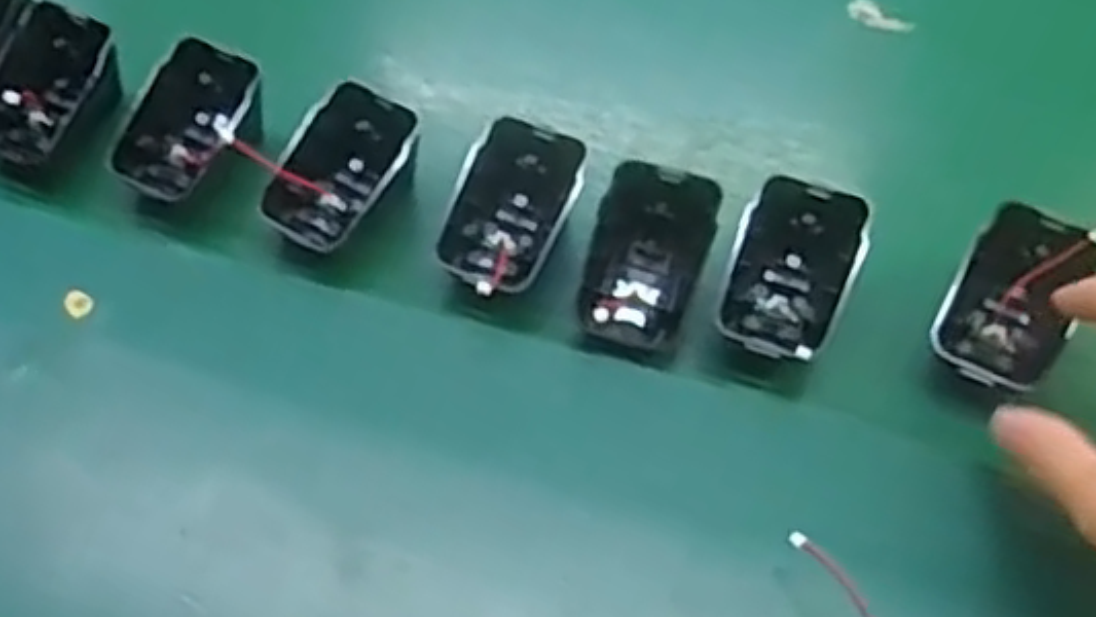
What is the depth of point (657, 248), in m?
0.459
